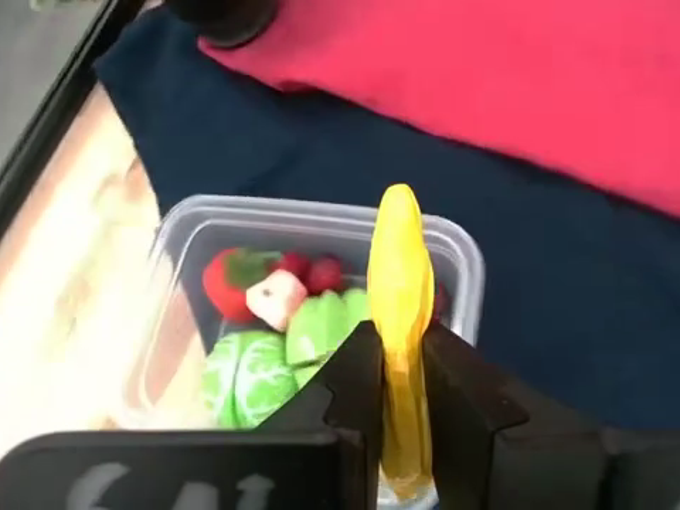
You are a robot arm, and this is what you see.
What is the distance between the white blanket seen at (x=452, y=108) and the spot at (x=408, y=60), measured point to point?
I don't see any white blanket in this image.
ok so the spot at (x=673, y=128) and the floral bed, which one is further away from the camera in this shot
I can't spot any floral bed.
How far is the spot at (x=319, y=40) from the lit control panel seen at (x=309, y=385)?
I don't see a lit control panel.
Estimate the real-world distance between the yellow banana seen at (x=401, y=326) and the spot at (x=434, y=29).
245 millimetres
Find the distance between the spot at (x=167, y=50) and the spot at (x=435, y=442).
403 millimetres
